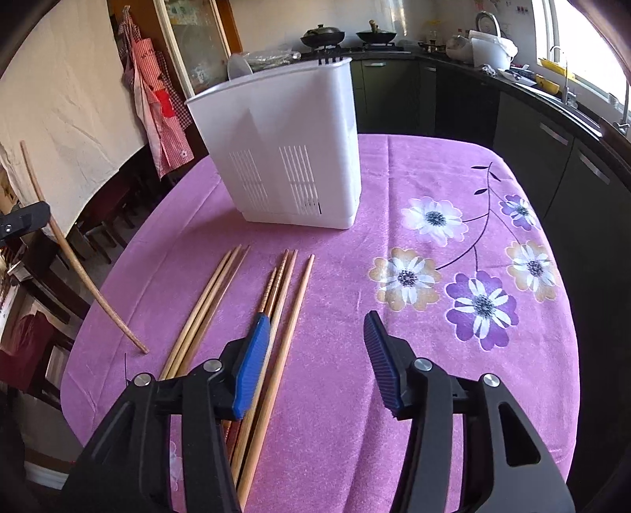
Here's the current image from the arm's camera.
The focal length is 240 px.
Distance from camera to the spot at pixel [408, 169]: does it exceed 10 centimeters? Write 1 for yes and 0 for no.
=> 1
Compare the depth of the spot at pixel [275, 57] and the spot at pixel [219, 243]; which is closer to the camera?
=> The spot at pixel [219, 243]
How much is the distance from the spot at pixel [508, 264] to the spot at pixel [383, 216]? A rough figure will do.
=> Around 14 centimeters
For this photo, is the spot at pixel [508, 264] or the spot at pixel [300, 103] closer to the camera?
=> The spot at pixel [300, 103]
Find the depth of the spot at pixel [458, 134]. A rough figure will do.
=> Around 100 centimeters
what depth is the spot at pixel [383, 216] at
A rough figure will do.
=> Around 25 centimeters
